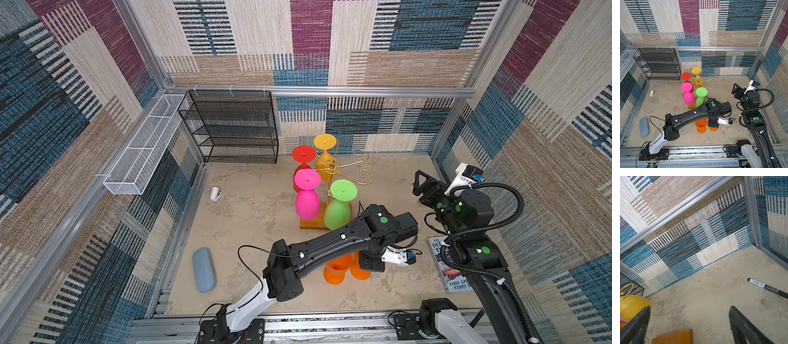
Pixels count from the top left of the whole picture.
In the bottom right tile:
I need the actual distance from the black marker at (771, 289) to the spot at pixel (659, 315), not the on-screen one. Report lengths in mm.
Around 561 mm.
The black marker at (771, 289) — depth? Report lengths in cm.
Roughly 39.4 cm from the viewpoint.
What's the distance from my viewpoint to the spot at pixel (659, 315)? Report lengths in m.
Roughly 0.524 m from the viewpoint.
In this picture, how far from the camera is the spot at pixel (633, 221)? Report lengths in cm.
The spot at pixel (633, 221) sits about 42.3 cm away.
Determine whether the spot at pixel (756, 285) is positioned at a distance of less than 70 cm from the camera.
yes
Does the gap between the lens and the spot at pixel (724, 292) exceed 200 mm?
yes
